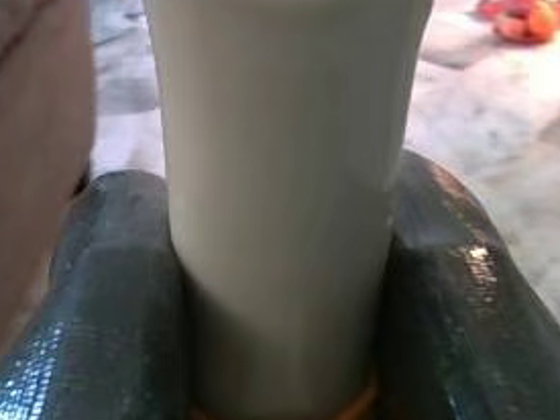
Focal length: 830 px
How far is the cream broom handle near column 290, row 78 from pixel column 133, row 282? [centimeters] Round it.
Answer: 2
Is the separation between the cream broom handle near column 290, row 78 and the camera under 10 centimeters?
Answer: Yes
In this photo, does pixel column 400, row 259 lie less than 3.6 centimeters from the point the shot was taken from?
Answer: No
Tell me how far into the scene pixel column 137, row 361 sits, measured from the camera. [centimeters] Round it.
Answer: 6
